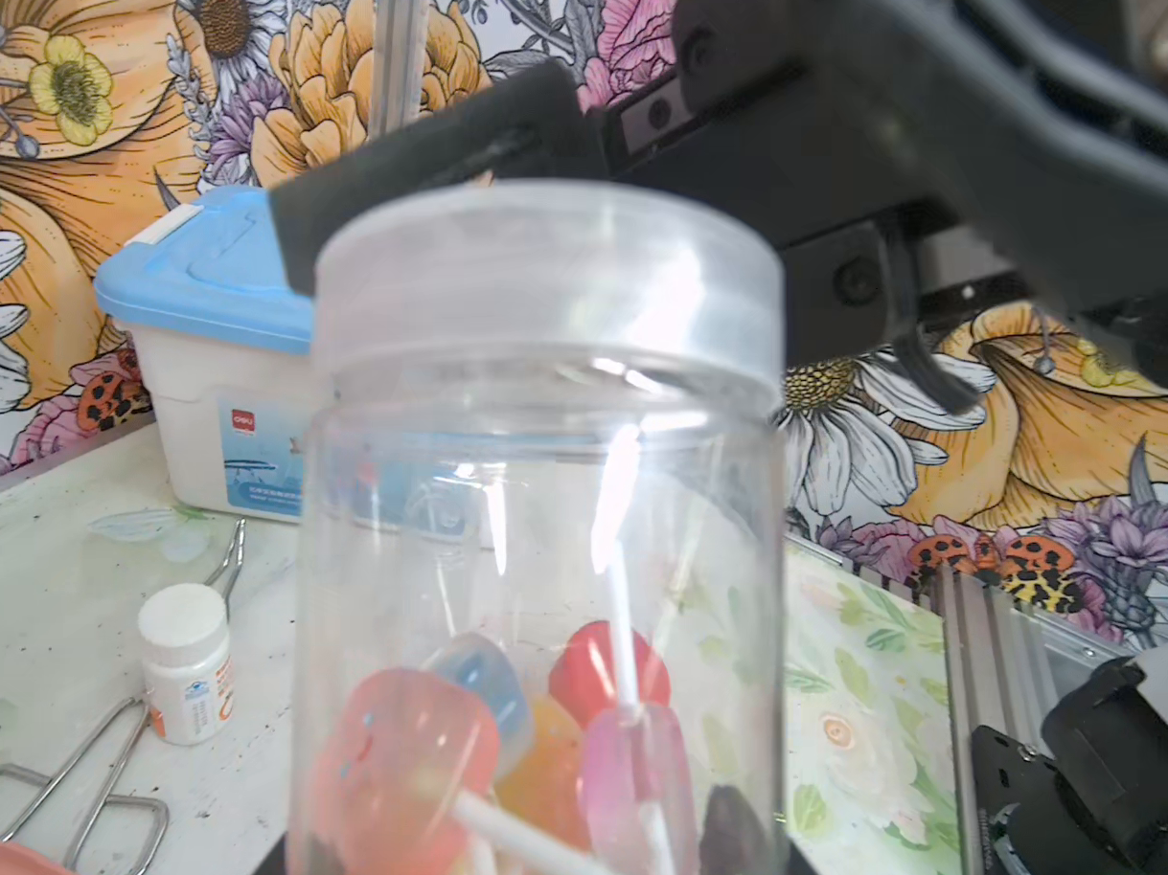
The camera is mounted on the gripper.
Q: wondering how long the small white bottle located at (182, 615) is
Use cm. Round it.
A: 9 centimeters
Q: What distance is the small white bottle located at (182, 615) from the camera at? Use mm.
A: 344 millimeters
